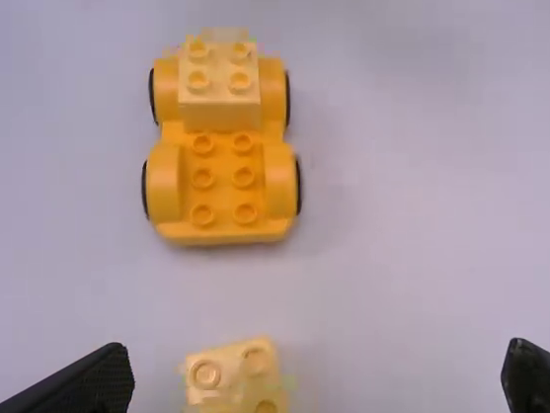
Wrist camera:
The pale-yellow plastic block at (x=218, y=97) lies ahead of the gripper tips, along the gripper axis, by 8.4 cm.
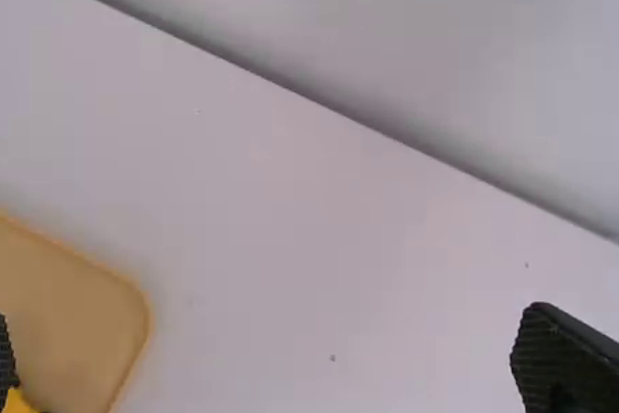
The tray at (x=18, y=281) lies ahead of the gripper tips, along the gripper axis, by 21.1 cm.
